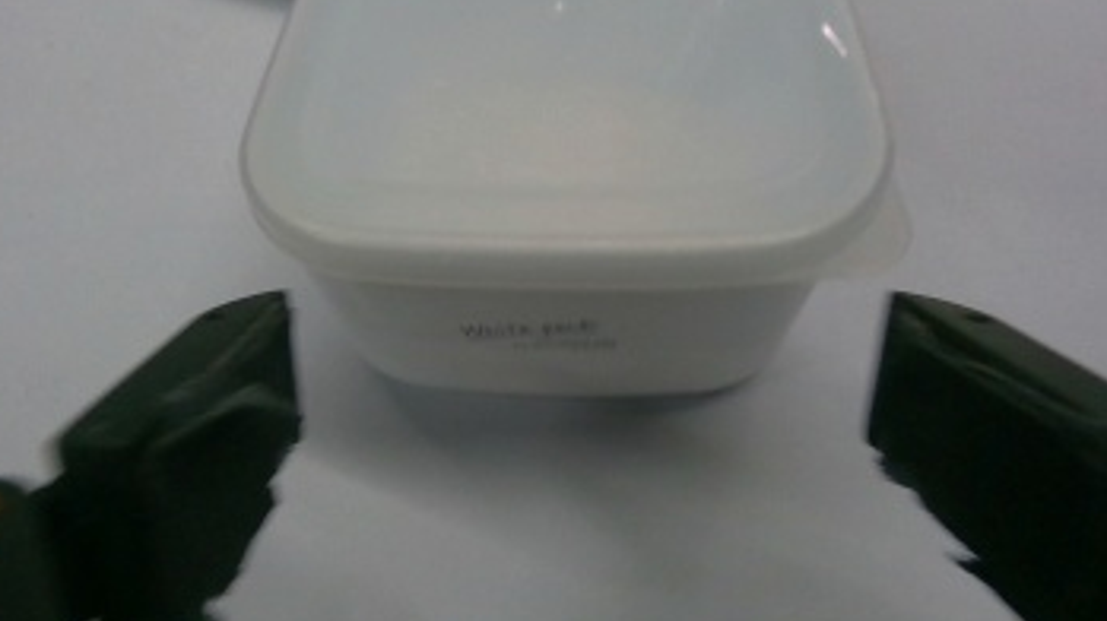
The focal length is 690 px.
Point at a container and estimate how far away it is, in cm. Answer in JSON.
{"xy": [566, 144], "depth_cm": 11.9}
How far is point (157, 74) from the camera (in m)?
0.241
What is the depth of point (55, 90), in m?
0.240
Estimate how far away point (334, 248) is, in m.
0.111
